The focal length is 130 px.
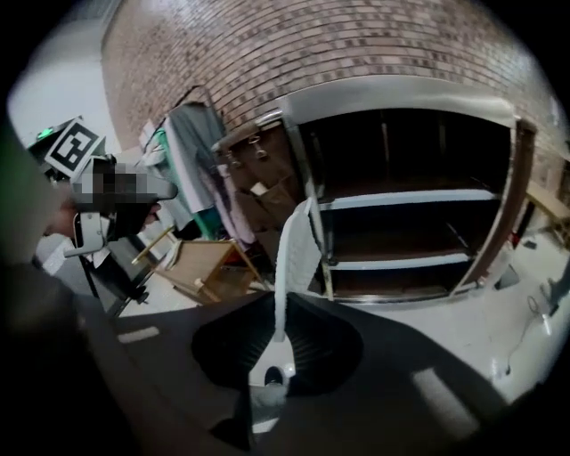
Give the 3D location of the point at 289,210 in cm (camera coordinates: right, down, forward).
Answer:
(1.5, -5.1, 42.4)

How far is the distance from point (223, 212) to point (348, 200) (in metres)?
0.69

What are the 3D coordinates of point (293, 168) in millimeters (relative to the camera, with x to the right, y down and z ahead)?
(24, -164, 362)

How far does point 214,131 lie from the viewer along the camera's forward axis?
0.62m

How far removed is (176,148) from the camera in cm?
48.7

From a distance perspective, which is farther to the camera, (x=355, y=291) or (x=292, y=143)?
(x=355, y=291)

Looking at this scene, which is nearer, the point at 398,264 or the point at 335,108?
the point at 335,108

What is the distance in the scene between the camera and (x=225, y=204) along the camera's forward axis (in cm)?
76.4

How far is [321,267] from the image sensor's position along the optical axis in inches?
21.77

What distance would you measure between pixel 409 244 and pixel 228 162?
81.8 cm

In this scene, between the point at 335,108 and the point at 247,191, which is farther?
the point at 247,191

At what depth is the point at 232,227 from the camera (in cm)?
82.7

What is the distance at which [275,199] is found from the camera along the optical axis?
38.6cm

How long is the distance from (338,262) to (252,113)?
97.1 cm

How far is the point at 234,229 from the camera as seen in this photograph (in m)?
0.83

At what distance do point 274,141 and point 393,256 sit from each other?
24.76 inches

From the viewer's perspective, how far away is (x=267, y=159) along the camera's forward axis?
371 mm

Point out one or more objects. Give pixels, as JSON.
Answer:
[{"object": "pale slipper", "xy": [298, 254]}, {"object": "metal shelf", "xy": [418, 199]}]
